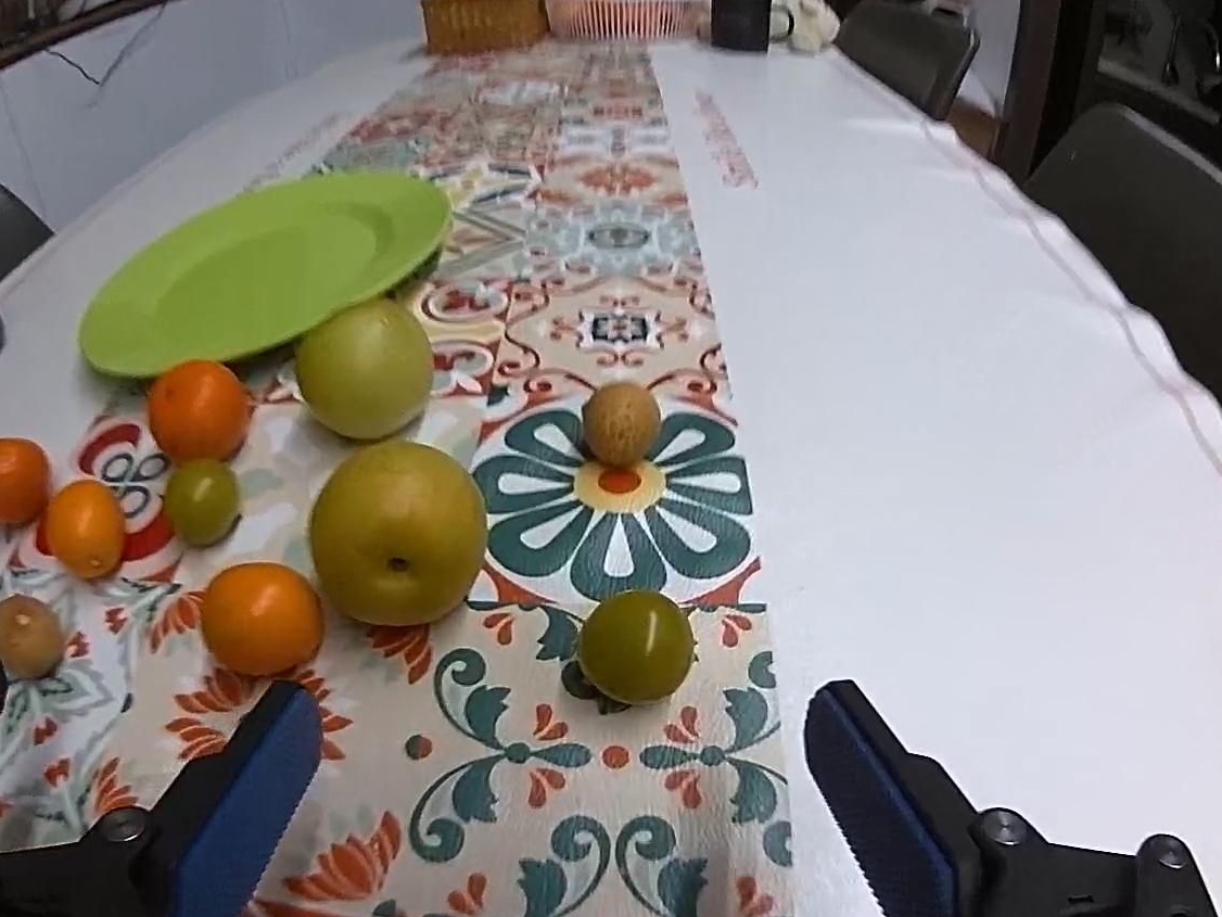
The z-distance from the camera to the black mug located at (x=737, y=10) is 0.719 m.
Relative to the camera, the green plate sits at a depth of 0.337 m.
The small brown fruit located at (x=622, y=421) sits 0.210 m from the camera.
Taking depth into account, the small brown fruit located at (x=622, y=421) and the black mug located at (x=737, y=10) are 0.848 m apart.
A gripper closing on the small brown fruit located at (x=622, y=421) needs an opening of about 0.024 m.
